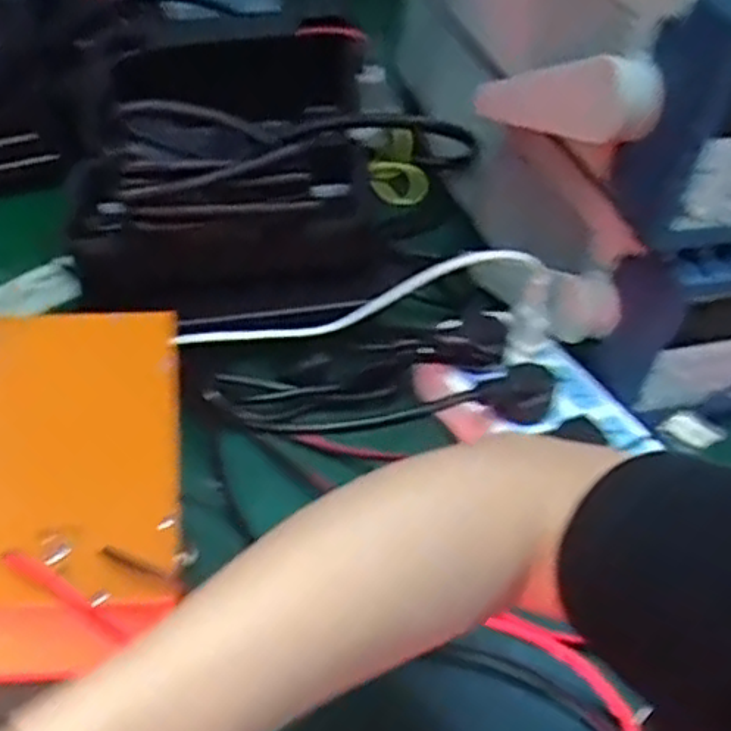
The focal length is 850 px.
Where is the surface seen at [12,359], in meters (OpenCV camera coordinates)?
(-0.170, -0.003, 0.397)

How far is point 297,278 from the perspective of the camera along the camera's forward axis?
479mm

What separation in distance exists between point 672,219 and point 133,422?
0.261m

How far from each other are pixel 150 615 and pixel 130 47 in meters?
0.404

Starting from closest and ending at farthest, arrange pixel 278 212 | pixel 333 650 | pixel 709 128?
pixel 333 650, pixel 709 128, pixel 278 212

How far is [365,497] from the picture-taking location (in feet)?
0.846

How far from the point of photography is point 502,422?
451mm

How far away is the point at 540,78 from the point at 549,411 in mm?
161

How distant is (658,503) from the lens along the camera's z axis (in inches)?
9.99

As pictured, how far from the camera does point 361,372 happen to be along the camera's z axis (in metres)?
0.494

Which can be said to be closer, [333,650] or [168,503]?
[333,650]

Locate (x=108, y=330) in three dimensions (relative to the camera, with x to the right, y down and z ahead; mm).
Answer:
(-130, -17, 422)

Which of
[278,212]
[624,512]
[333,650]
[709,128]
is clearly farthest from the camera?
[278,212]

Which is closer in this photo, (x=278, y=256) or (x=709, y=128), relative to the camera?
(x=709, y=128)

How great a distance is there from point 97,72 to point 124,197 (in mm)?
145

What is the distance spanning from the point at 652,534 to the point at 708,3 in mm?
228

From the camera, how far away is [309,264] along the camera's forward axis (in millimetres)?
475

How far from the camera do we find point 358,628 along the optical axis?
9.08 inches

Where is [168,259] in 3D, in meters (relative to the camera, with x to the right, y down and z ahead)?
(-0.111, -0.057, 0.476)

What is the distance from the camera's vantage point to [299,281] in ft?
1.575

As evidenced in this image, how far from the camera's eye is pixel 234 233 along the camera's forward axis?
1.526ft

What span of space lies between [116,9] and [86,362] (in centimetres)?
34.4

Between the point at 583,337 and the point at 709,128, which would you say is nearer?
the point at 709,128
